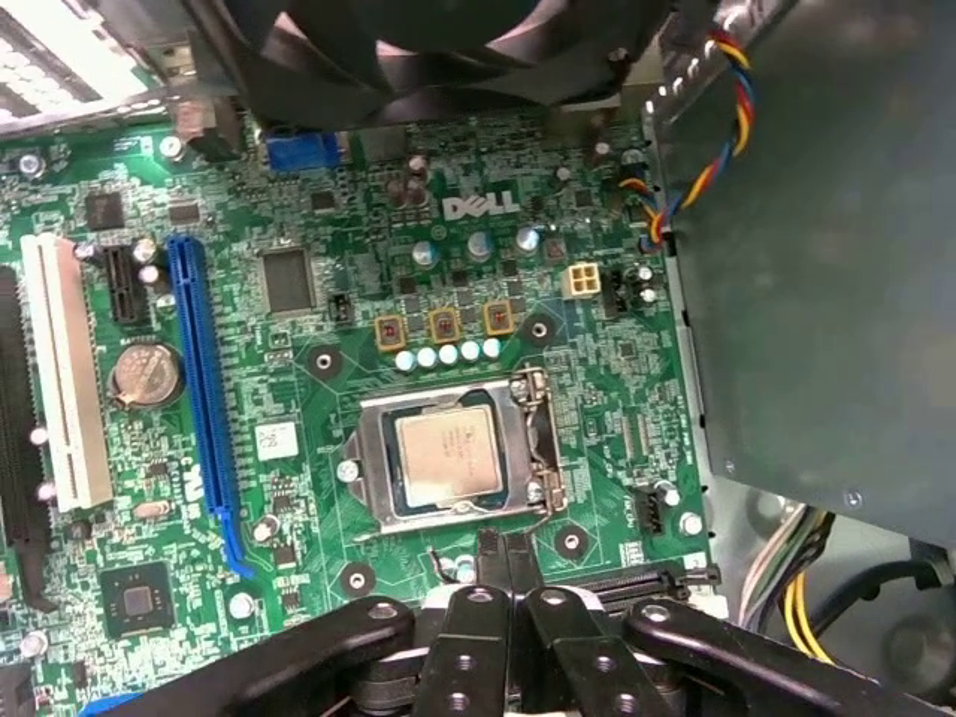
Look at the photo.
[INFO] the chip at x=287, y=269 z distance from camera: 7.9 inches
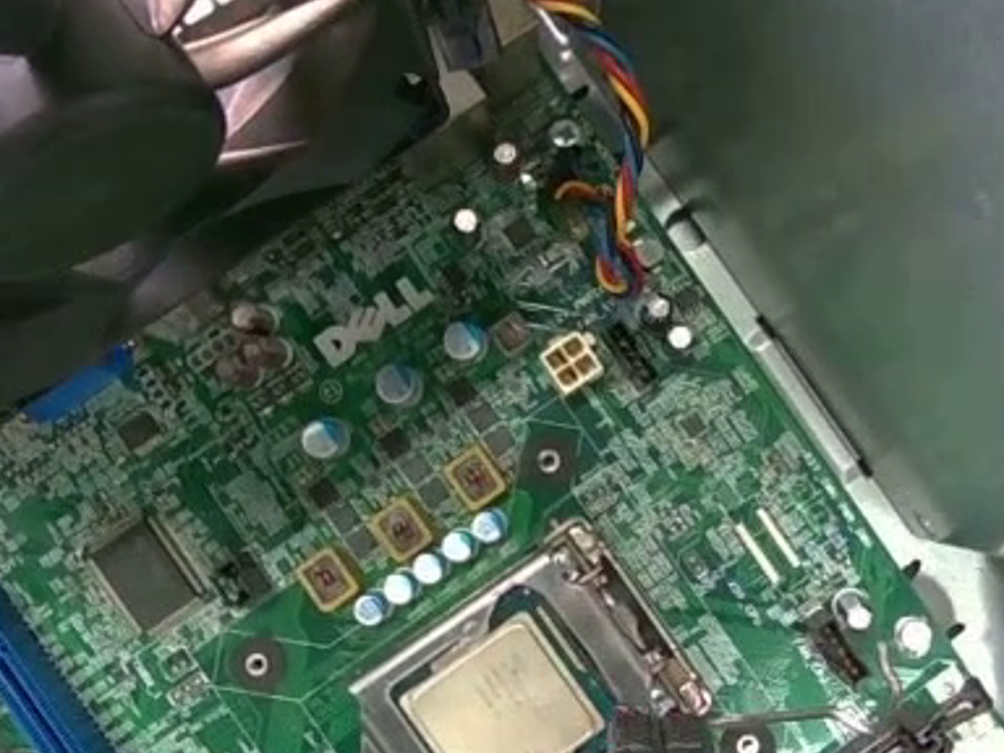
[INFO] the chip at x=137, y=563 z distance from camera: 8.5 inches
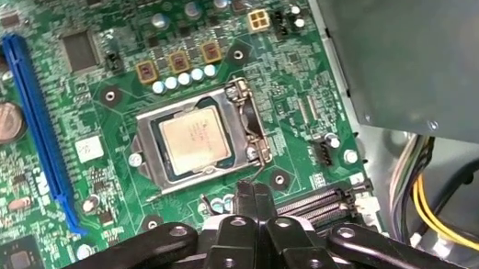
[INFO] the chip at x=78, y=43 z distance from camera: 7.9 inches
